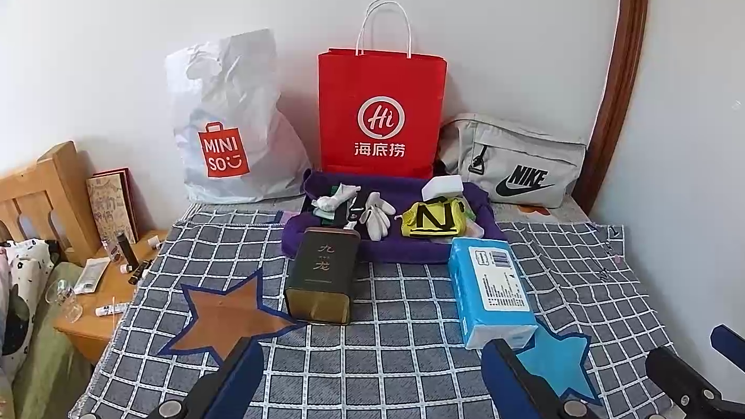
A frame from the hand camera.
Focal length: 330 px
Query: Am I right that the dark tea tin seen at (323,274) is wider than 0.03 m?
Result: yes
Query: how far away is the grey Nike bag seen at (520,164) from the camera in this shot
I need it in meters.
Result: around 0.599 m
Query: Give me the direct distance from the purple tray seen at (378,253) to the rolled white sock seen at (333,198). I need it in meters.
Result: around 0.135 m
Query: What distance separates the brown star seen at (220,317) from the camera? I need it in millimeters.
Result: around 392 mm
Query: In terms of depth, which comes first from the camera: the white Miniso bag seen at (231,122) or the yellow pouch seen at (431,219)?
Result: the white Miniso bag
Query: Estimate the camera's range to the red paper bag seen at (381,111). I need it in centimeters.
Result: around 54.4 cm
